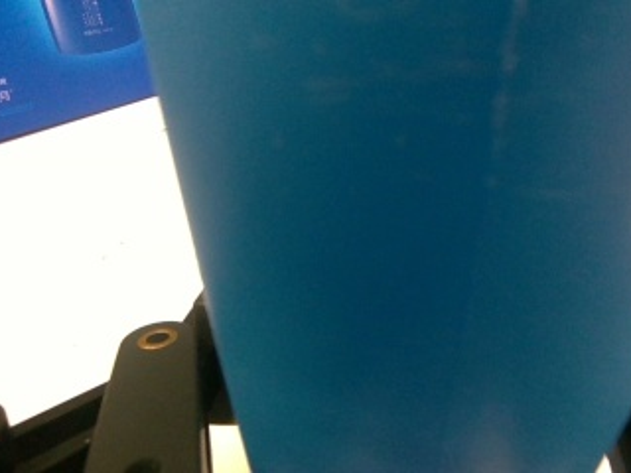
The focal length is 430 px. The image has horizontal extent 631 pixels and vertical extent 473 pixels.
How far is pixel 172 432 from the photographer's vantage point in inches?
2.48

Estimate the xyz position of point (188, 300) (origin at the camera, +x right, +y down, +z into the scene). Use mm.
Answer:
(-52, 27, 182)

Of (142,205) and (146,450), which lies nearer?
(146,450)

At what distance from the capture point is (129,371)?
0.075 m

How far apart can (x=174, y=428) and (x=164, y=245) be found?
0.161m

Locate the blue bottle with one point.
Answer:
(454, 237)

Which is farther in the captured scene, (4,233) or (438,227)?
(4,233)

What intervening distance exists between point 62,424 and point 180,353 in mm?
22

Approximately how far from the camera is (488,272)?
47 millimetres

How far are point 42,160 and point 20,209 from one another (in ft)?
0.204

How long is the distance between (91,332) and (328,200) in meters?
0.160

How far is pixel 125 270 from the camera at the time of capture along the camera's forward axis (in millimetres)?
201

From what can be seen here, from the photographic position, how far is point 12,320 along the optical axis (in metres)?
0.183

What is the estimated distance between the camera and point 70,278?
20.1cm

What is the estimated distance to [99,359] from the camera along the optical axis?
0.160 metres

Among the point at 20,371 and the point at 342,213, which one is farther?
the point at 20,371

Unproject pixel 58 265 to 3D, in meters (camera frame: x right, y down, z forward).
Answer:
(-0.120, 0.013, 0.209)

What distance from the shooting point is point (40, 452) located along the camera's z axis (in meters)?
0.073
